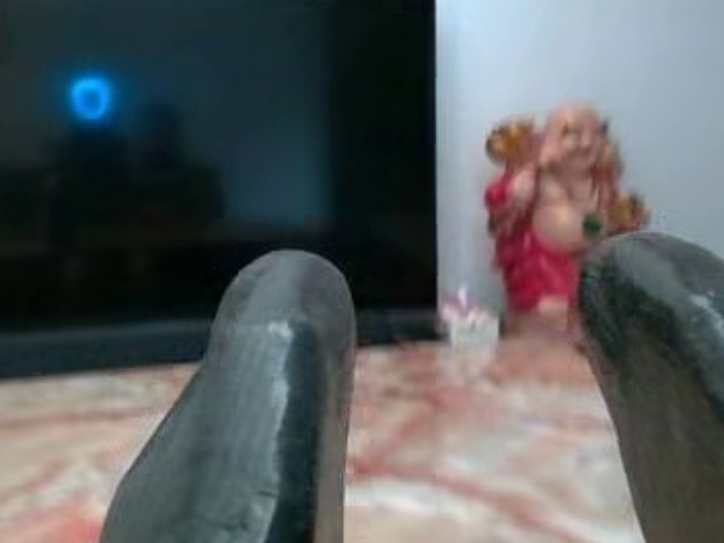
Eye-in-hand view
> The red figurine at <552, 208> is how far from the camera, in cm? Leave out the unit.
160.2
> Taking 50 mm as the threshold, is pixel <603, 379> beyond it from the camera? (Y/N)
Y
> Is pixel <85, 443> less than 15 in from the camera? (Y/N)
N
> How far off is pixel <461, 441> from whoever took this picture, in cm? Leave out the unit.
69.1
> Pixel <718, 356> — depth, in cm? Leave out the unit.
6.7
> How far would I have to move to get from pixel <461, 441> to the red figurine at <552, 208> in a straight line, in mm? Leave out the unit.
990
